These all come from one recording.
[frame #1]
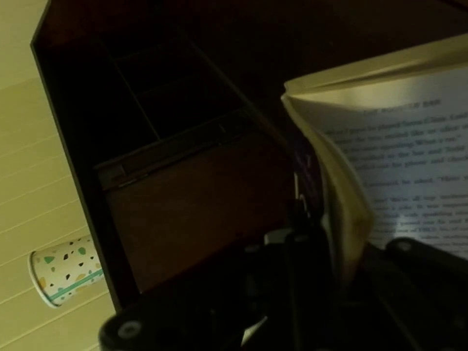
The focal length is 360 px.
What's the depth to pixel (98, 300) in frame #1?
0.64 meters
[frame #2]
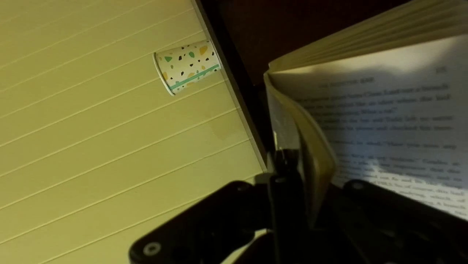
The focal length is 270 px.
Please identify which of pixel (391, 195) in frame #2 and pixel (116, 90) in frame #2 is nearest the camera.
Pixel (391, 195) in frame #2
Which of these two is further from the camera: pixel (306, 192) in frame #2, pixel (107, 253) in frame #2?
Pixel (107, 253) in frame #2
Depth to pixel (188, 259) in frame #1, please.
0.37 meters
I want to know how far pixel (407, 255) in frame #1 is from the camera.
0.11 meters
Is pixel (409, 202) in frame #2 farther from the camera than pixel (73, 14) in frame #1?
Nope
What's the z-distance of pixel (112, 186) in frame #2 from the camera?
0.62 meters
